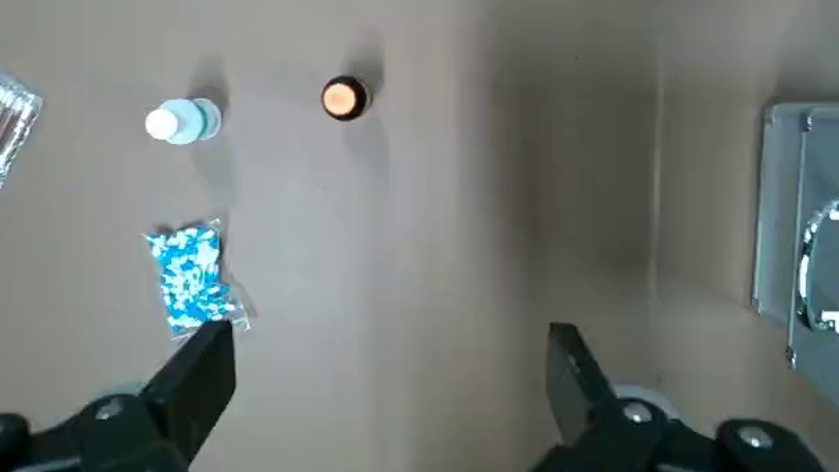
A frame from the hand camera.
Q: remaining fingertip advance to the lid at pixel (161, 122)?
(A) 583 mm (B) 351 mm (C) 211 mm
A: B
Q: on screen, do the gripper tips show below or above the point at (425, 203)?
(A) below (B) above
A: A
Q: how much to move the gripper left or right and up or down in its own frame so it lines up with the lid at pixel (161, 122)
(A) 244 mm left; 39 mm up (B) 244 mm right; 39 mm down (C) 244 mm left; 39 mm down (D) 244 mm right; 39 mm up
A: A
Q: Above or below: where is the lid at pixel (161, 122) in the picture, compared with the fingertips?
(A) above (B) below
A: A
